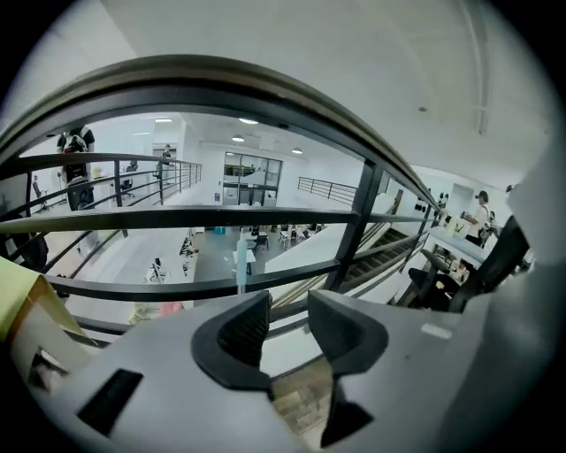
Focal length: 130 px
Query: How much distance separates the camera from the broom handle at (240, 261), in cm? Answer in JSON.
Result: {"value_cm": 27.0}
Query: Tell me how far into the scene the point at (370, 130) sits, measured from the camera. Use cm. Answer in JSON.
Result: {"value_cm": 24.3}
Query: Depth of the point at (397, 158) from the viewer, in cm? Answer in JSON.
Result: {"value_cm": 33.0}
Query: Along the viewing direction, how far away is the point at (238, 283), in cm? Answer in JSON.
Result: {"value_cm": 27.1}
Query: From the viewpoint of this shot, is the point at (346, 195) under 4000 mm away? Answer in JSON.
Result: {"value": false}
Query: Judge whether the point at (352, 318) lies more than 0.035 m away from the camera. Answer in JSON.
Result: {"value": true}
